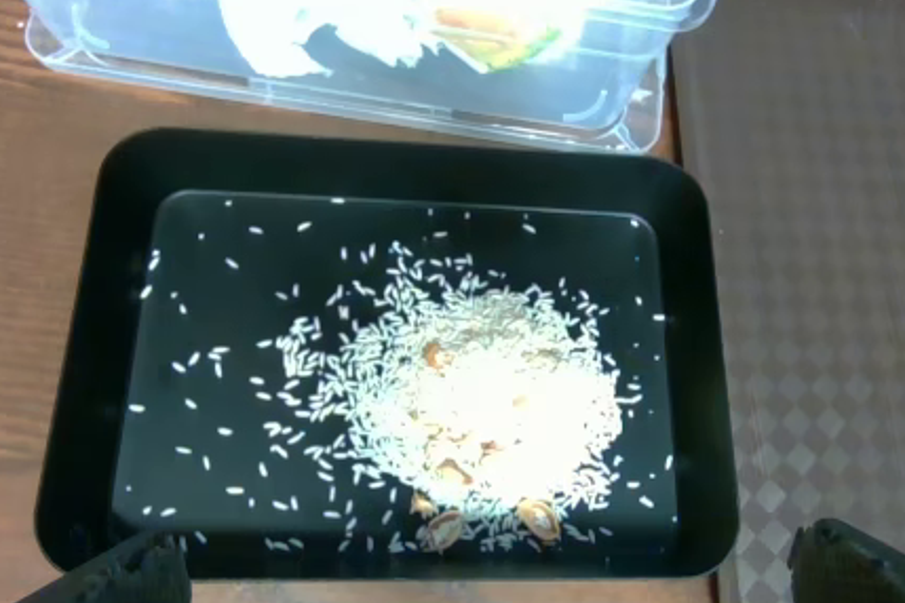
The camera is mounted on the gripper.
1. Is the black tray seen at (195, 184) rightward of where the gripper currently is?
No
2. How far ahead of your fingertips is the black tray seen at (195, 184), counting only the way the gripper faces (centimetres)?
Along the tool axis, the black tray seen at (195, 184) sits beyond the tool tip by 25.1 centimetres.
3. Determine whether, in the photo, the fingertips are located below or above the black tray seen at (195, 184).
The fingertips appear below the black tray seen at (195, 184) in the photo.
